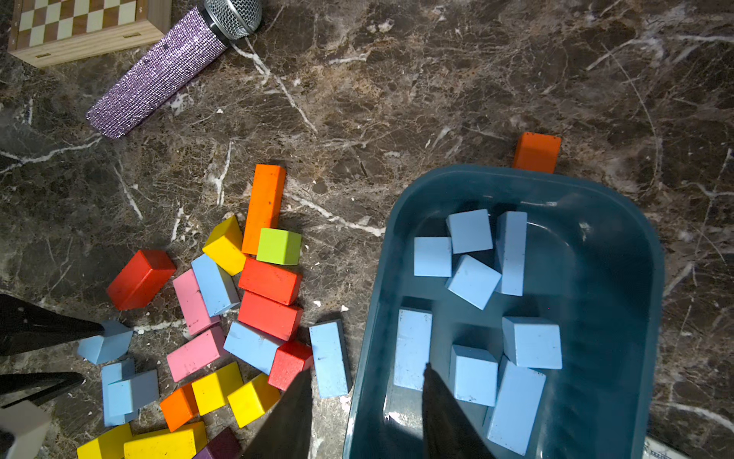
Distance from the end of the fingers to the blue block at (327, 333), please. Something like 15.3cm.
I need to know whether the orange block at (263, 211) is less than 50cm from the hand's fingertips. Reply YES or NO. YES
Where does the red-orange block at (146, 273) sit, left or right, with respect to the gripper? Left, no doubt.
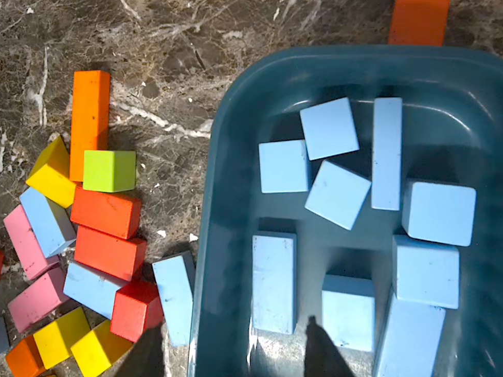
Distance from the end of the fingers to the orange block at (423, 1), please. Something like 20.9cm.
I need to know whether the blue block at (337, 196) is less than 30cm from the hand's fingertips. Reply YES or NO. YES
